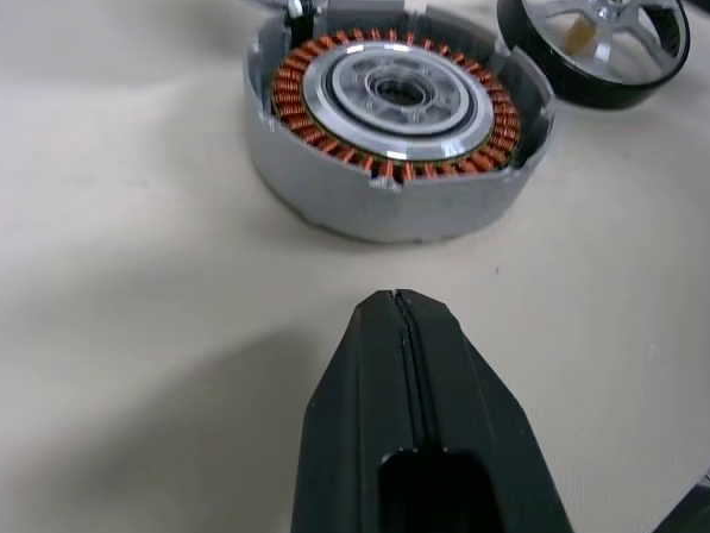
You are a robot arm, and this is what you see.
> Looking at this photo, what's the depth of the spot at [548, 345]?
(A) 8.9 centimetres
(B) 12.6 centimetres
B
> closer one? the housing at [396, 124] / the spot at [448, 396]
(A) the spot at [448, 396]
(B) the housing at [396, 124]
A
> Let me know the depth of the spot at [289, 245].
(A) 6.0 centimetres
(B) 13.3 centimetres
B
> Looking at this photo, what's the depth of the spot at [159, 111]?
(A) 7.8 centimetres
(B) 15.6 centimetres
B
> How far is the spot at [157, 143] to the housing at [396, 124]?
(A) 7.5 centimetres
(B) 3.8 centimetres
A
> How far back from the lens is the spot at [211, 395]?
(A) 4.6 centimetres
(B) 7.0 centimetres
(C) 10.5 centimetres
C
